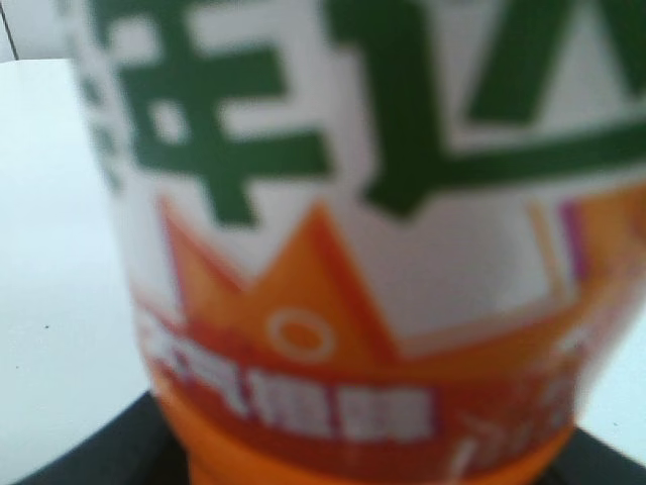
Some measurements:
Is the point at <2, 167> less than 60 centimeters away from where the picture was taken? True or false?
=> true
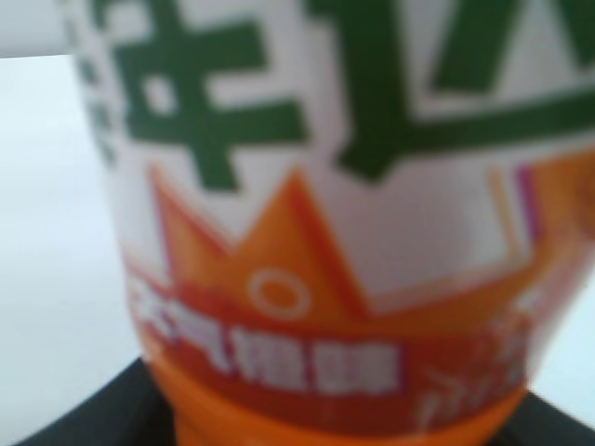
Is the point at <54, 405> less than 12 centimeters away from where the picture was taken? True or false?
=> false
